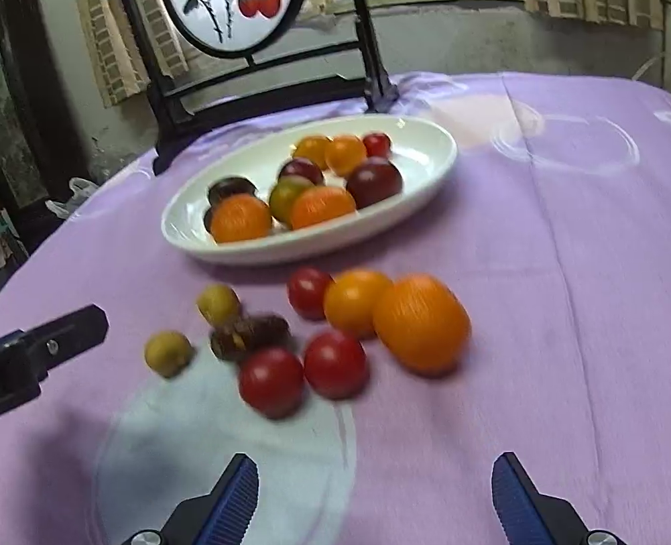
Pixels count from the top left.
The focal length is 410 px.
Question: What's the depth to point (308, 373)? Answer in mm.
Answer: about 186 mm

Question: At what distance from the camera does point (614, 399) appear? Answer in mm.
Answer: about 146 mm

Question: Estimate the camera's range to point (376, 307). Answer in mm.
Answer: about 189 mm

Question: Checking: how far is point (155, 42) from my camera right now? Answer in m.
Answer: about 1.057 m

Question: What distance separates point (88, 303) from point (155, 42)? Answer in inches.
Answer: about 43.1 in

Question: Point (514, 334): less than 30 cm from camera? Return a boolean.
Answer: true

